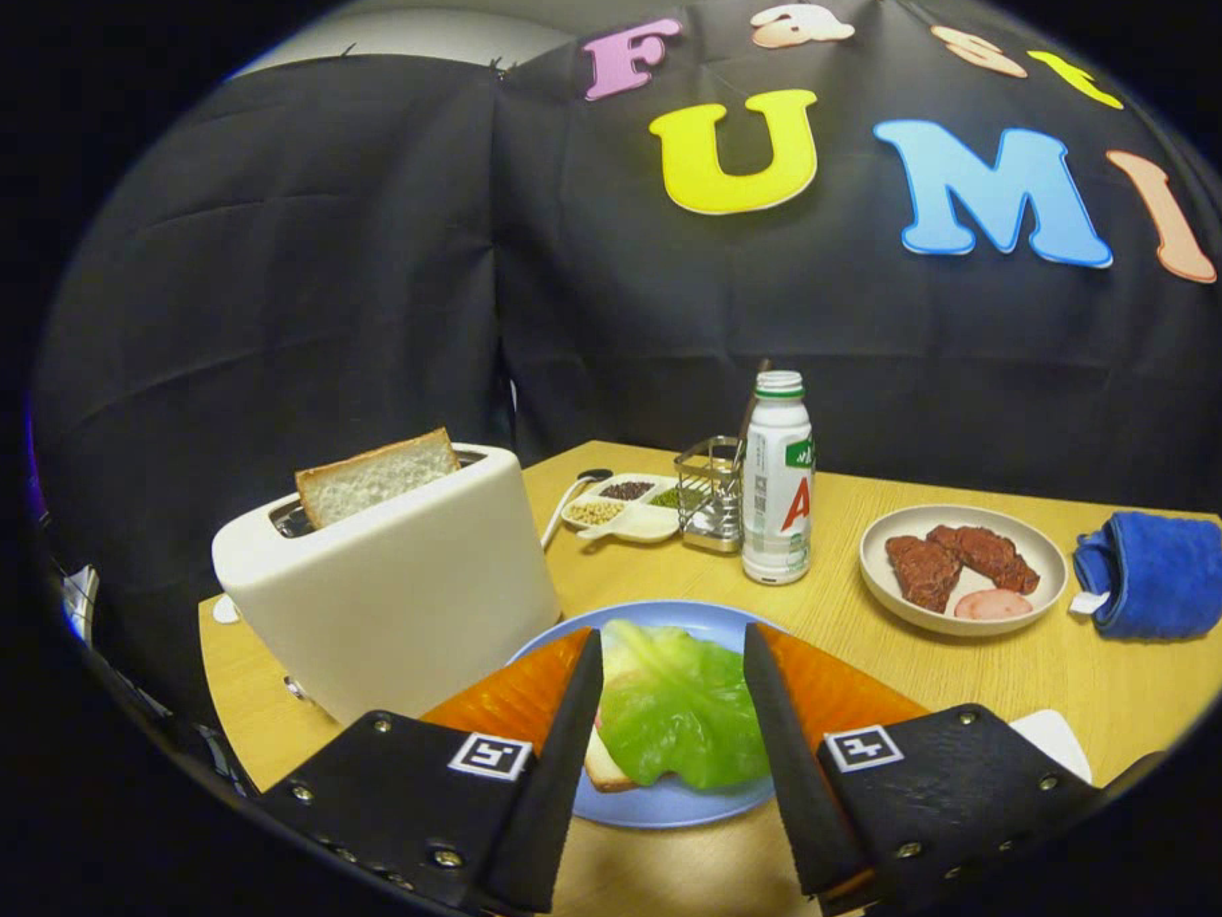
Is the tall white plastic bottle at (x=777, y=483) small enough across to fit a 0.037 meters opening? Yes or no?
Answer:
No
Which of the boxy white toaster at (x=394, y=585) and the round cream bowl at (x=962, y=566) is the camera farther from?
Answer:
The round cream bowl
What's the 3D distance the round cream bowl at (x=962, y=566) to the tall white plastic bottle at (x=777, y=483), in meters?
Answer:
About 0.204 meters
Give me the depth of the tall white plastic bottle at (x=777, y=483). Measure in meters.
Answer:
About 0.347 meters
